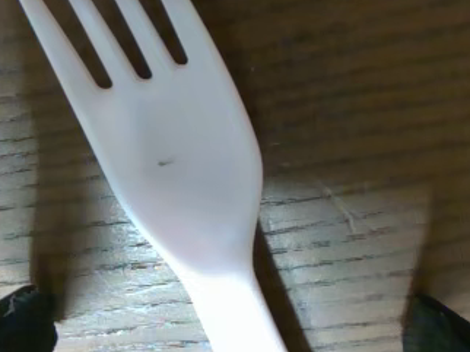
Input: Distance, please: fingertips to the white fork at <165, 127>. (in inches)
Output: 1.7 in
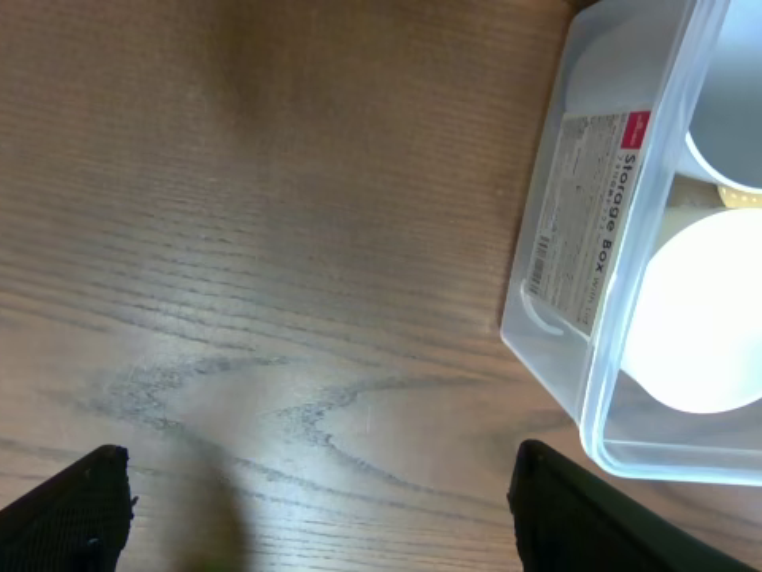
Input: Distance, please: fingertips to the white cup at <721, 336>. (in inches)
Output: 6.8 in
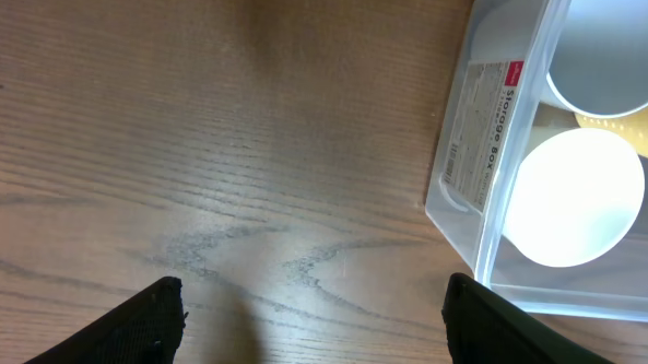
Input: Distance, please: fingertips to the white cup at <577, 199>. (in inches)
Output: 6.6 in
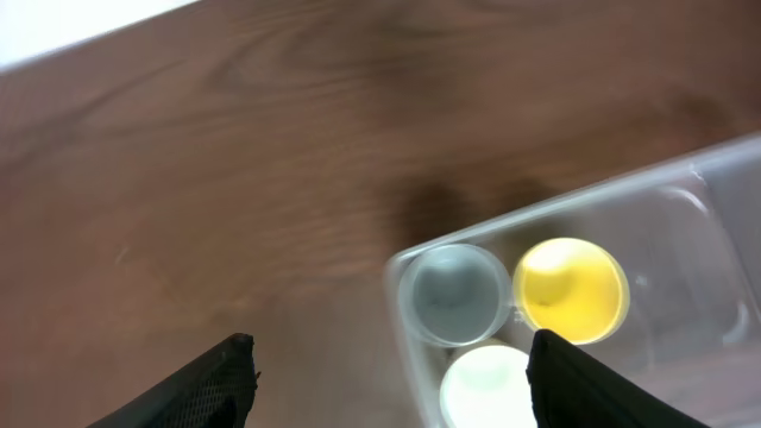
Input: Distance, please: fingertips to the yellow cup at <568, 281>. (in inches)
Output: 10.0 in
